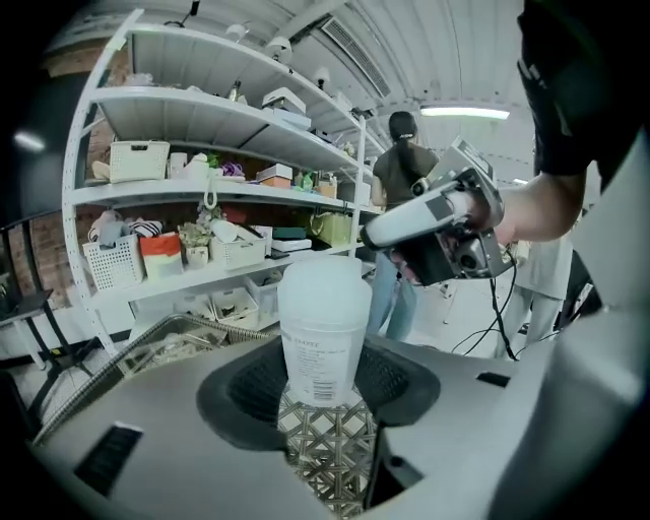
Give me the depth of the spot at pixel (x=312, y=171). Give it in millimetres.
The camera is 1677 mm from the spot at pixel (x=312, y=171).
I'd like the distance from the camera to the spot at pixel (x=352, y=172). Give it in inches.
That's 60.1 in.
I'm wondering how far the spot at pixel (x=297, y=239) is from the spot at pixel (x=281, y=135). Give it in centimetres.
It comes to 72.9 cm.
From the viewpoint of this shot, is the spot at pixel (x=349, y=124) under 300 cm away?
Yes
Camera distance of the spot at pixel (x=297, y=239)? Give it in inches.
Roughly 44.7 in.
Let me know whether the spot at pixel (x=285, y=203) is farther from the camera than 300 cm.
No
